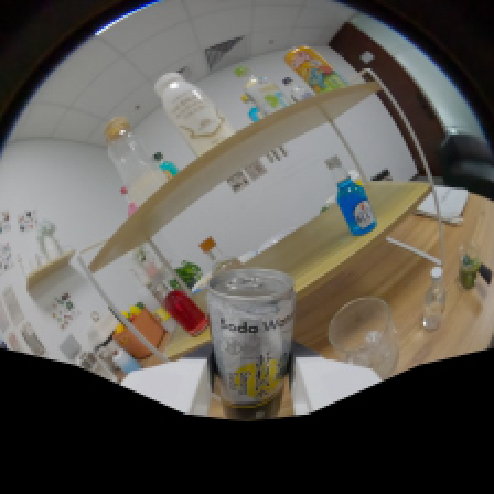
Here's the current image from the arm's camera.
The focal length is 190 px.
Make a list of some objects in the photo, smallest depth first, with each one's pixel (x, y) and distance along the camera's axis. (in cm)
white bottle: [265, 93]; 16.1 cm
white bottle: [199, 120]; 16.4 cm
glass bottle with cork: [140, 177]; 18.4 cm
blue bottle: [353, 203]; 19.2 cm
small clear glass bottle: [221, 261]; 21.8 cm
red bottle: [177, 303]; 22.8 cm
blue bottle: [252, 111]; 25.5 cm
blue bottle: [166, 166]; 28.0 cm
blue bottle: [122, 360]; 48.6 cm
brown box: [146, 323]; 64.9 cm

